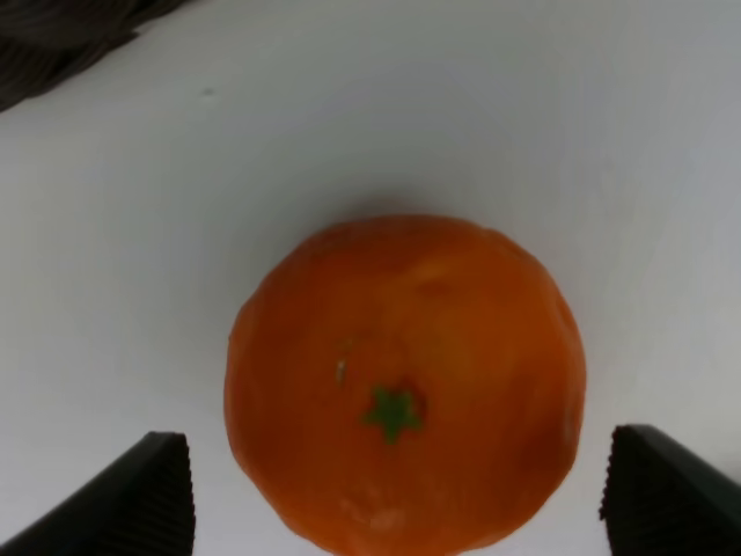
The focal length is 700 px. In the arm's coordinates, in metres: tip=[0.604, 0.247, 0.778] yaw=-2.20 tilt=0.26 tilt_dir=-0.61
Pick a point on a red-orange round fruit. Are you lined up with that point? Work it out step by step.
Red-orange round fruit: at (405, 394)
Where the gripper would land: (394, 431)
Error right in the picture ≈ 0.002 m
Error up in the picture ≈ 0.007 m
Picture right, in the arm's axes = (cos(yaw), sin(yaw)) = (cos(-2.20), sin(-2.20)) = (-0.589, -0.808)
Picture up, in the arm's axes = (-sin(yaw), cos(yaw)) = (0.808, -0.589)
Move = error right · picture right + error up · picture up = 0.002 · (-0.589, -0.808) + 0.007 · (0.808, -0.589) = (0.004, -0.006) m
Target = tip + move = (0.604, 0.247) + (0.004, -0.006) = (0.608, 0.241) m
Length of the move = √(0.004² + (-0.006)²) = 0.007 m
Lined up (within 0.02 m)? 0.007 < 0.02, so yes
